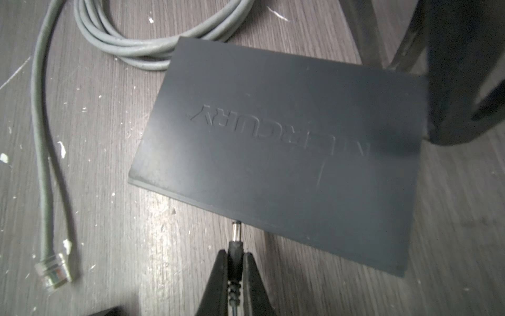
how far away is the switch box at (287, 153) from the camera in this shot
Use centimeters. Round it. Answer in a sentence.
The camera is separated from the switch box at (287, 153) by 10 cm.

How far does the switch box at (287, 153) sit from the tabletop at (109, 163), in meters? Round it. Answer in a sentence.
In the real scene, the tabletop at (109, 163) and the switch box at (287, 153) are separated by 0.14 m, point to point.

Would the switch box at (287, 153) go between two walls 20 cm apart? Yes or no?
yes

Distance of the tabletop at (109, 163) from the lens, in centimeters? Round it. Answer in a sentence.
The depth of the tabletop at (109, 163) is 15 cm.

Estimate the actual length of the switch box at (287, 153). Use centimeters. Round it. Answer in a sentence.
The span of the switch box at (287, 153) along its longest direction is 16 cm.

